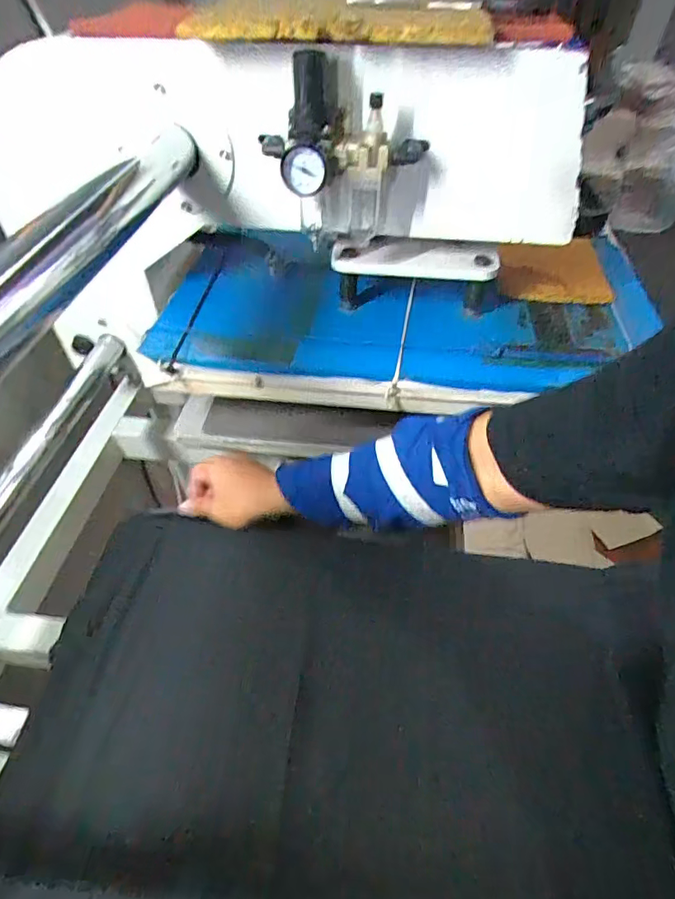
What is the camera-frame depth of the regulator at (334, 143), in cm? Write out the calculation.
Edge pixels: (292, 56), (426, 153)
Actual span across the line of sight: about 15.3 cm
Span in pixels = sqrt((426 - 292)^2 + (153 - 56)^2) = 165 px
Focal length: about 480 px
Distance from the camera = focal length * actual span / span in pixels = 480 * 15.3 / 165 = 44.5 cm
